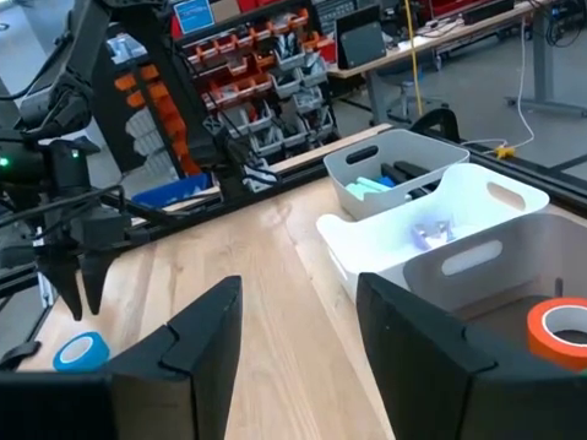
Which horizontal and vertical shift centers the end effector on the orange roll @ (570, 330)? 231 mm to the right and 130 mm down.
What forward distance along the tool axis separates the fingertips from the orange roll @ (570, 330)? 160 mm along the approach axis.
